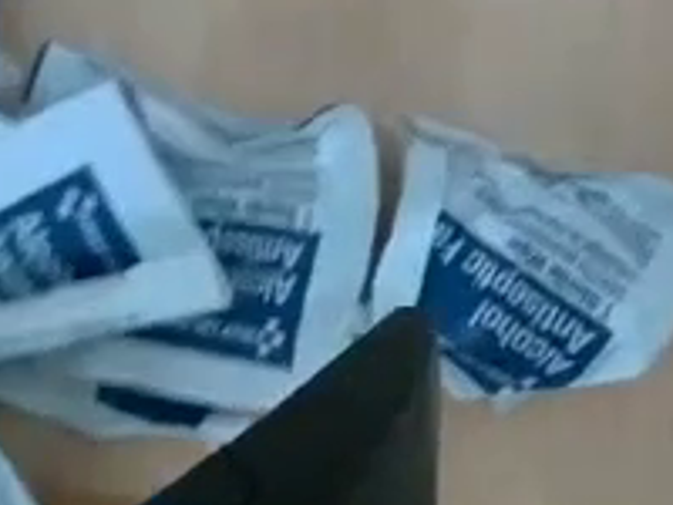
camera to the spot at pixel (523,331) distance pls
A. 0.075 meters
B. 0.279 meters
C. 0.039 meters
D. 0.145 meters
D
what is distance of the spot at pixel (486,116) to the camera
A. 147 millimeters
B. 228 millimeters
A
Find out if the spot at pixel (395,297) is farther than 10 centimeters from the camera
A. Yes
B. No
A
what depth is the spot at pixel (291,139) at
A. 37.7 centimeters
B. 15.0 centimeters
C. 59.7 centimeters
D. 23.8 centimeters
B
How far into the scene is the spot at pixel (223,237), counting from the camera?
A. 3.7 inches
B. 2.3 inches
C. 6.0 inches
C
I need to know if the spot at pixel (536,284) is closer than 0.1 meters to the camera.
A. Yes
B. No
B
